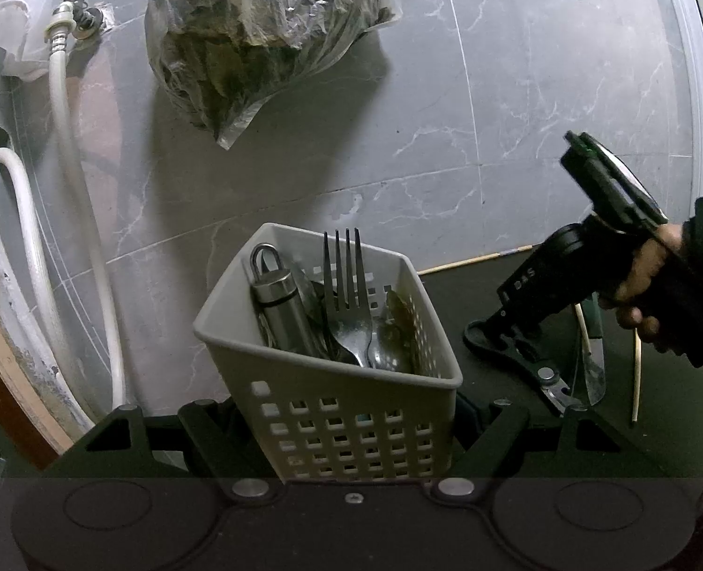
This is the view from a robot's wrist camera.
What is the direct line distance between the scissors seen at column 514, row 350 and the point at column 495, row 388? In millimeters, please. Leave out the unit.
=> 42
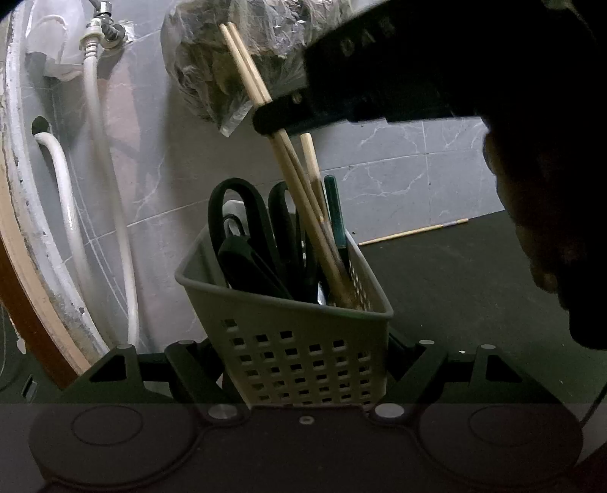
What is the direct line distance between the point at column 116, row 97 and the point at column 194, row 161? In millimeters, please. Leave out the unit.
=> 182
